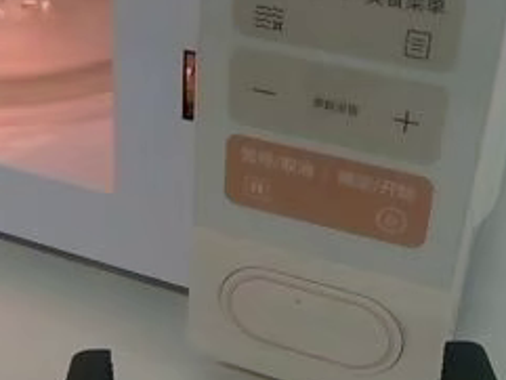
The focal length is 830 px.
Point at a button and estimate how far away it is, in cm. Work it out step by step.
Position in the image: (284, 311)
Edges: (222, 293), (401, 346)
Span in pixels = sqrt((401 - 222)^2 + (346 - 293)^2) = 187 px
Physical span: about 5.6 cm
Depth = focal length * physical span / span in pixels = 830 * 5.6 / 187 = 24.9 cm
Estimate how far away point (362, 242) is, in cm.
23.1
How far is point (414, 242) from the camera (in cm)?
22.5
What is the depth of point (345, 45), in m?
0.21
